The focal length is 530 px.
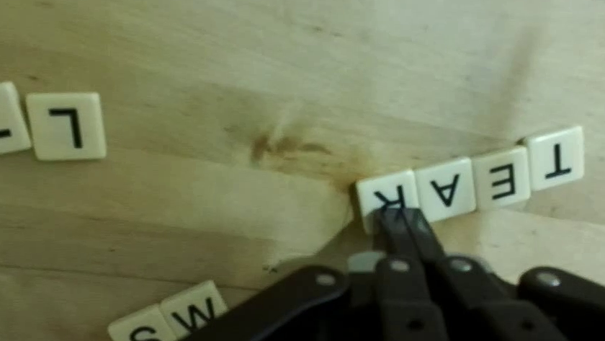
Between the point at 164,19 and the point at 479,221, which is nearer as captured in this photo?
the point at 164,19

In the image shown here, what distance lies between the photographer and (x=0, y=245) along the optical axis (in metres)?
0.159

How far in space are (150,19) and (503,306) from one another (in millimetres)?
114

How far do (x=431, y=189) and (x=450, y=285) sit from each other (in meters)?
0.055

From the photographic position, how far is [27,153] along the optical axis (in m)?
0.152

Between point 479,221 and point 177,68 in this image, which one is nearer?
point 177,68

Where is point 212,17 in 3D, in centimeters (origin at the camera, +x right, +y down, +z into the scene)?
(-2.5, -4.2, 14.8)

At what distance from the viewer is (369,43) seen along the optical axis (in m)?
0.156

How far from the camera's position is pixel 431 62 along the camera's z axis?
0.160 metres

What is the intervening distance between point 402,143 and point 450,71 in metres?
0.026

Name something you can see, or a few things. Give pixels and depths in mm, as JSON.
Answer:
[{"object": "tile", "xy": [446, 188], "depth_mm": 170}]

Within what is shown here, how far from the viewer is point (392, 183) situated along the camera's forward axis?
0.168m

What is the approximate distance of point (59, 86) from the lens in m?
0.148

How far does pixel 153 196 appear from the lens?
0.529ft

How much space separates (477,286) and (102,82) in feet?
0.368

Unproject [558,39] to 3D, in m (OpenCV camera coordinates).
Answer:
(0.078, -0.040, 0.164)

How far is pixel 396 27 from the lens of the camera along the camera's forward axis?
0.511 feet
